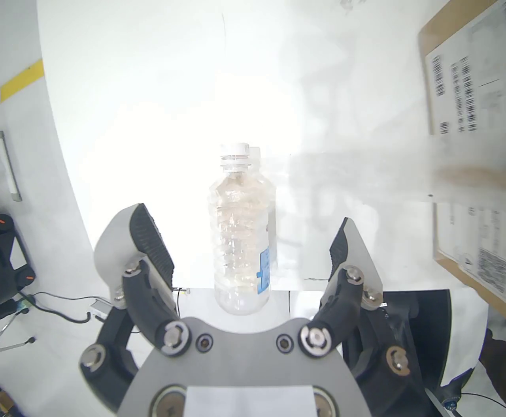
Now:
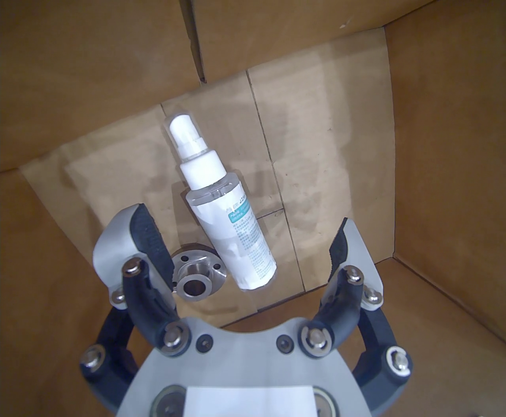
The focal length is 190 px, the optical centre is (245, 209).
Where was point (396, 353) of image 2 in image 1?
on the gripper
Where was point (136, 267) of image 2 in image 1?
on the gripper
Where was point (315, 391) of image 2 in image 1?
on the gripper
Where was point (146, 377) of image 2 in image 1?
on the gripper
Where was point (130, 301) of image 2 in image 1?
on the gripper
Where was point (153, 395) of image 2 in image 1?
on the gripper
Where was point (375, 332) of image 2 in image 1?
on the gripper
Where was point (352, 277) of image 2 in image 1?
on the gripper
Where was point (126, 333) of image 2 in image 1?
on the gripper
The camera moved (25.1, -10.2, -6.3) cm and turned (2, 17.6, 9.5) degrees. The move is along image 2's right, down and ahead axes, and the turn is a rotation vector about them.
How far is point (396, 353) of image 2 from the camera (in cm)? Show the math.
In image 1: it moves with the camera, so can't triangulate
Estimated depth: about 6.2 cm
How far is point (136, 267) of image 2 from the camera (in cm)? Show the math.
In image 1: it moves with the camera, so can't triangulate
Estimated depth: about 8.3 cm
